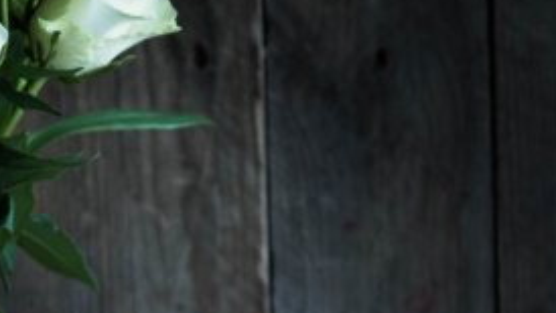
**Checking: how far is the green leaf near (112, 124) from point (301, 295)? Round it. Spell it out.**
Nineteen centimetres.

**Depth to the green leaf near (112, 124), please. Round it. Spell it out.**
One hundred twenty-eight centimetres.

**How distant is point (88, 309) from point (329, 167)? Round it. Spell it out.**
Fourteen centimetres.

**Camera-to-point (329, 167) range? Round it. Spell it out.**
One hundred forty-two centimetres.

**distance camera point (301, 295)
Round it. Spell it out.**
One hundred forty-three centimetres.

**Camera-to-point (88, 309) range? Round it. Spell it out.**
One hundred forty-four centimetres.

